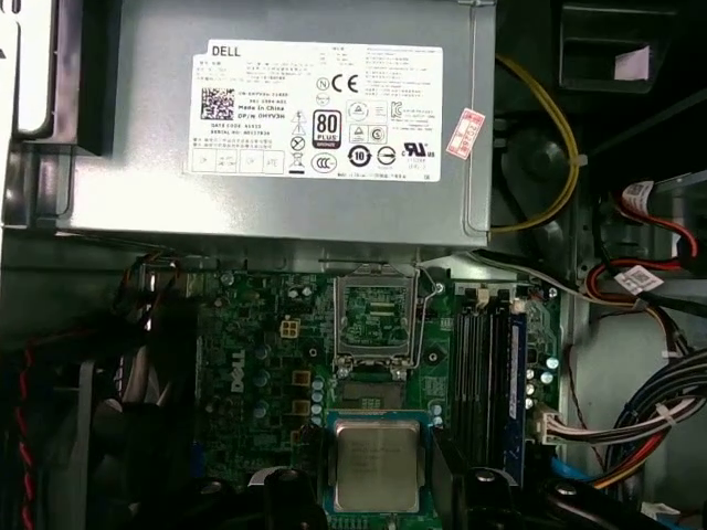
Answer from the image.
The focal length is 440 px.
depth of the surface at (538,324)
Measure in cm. 27.7 centimetres
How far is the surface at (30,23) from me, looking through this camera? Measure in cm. 12.1 centimetres
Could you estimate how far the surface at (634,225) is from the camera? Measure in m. 0.282 metres
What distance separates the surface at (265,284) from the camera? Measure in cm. 27.4 centimetres
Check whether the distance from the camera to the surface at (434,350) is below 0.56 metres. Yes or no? yes
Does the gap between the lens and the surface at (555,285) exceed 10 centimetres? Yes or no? yes
